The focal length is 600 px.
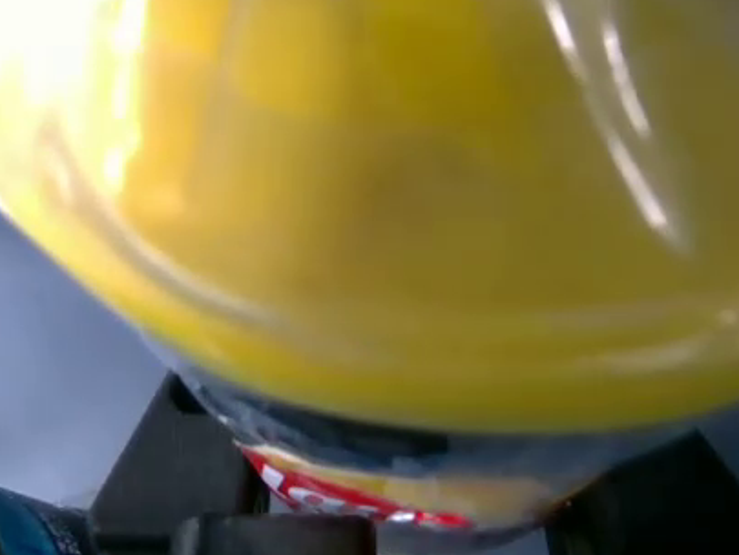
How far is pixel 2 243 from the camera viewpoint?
294 millimetres

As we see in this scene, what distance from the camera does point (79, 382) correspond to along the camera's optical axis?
0.252m

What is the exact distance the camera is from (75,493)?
227 millimetres

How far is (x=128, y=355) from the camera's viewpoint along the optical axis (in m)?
0.258

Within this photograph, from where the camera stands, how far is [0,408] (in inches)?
9.69

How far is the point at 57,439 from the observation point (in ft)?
0.782

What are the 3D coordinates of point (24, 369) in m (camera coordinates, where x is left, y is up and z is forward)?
(0.151, -0.040, 0.255)

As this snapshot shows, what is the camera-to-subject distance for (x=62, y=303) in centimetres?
27.3

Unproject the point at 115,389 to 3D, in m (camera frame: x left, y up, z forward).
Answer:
(0.108, -0.048, 0.250)

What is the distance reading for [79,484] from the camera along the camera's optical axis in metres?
0.229

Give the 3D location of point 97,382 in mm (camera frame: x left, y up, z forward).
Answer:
(117, -45, 252)

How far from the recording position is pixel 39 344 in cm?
26.2
